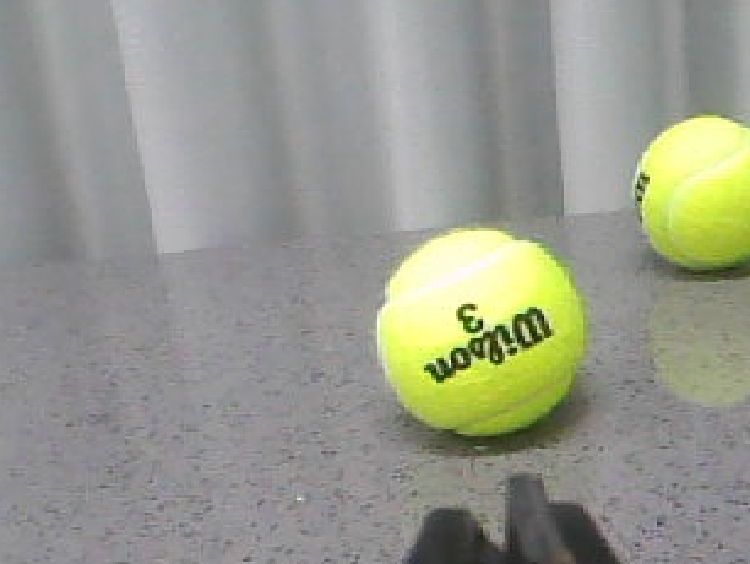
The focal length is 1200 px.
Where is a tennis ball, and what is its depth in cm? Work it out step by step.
Pixel: (484, 315)
Opposite edges: (378, 332), (584, 332)
Span in pixels = 584 - 378 = 206 px
Real span: about 6.6 cm
Distance from the camera = focal length * real span / span in pixels = 1200 * 6.6 / 206 = 38.4 cm
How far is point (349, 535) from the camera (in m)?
0.346
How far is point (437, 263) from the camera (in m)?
0.384
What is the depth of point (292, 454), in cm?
40.3
